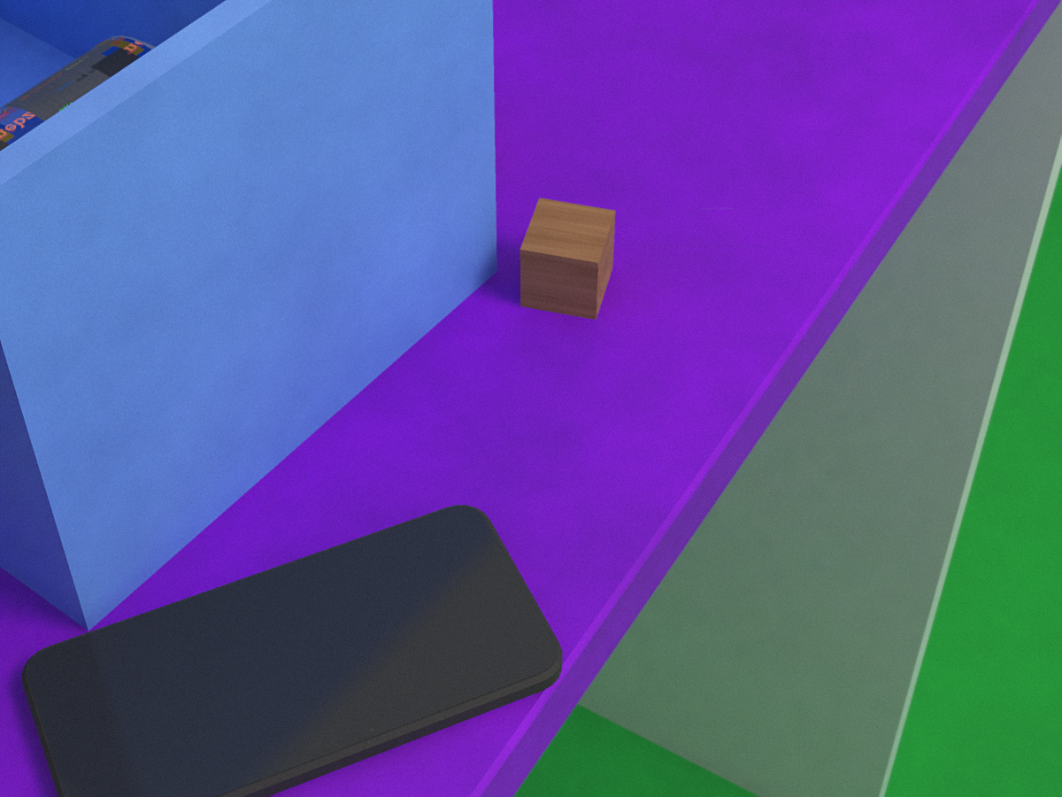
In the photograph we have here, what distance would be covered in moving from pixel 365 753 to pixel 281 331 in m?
0.133

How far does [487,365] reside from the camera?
2.076 feet

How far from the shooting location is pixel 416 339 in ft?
2.097

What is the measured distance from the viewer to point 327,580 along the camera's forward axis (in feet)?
1.838

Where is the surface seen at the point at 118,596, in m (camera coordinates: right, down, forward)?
(-0.127, 0.061, 0.562)

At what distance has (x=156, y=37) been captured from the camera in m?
0.696

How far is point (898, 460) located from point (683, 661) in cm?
34.0

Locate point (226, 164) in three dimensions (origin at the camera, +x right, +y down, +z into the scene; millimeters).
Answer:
(-84, -65, 506)

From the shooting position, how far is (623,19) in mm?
767

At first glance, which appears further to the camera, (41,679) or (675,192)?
(675,192)

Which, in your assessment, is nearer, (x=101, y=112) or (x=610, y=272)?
(x=101, y=112)

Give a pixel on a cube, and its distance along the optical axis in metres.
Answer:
(566, 258), 0.629 metres

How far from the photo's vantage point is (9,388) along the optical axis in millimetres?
479

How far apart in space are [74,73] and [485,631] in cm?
24.6

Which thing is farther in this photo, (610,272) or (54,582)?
(610,272)

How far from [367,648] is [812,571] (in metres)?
0.743

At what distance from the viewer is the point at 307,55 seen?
51.3 cm

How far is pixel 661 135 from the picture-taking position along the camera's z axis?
2.350 ft
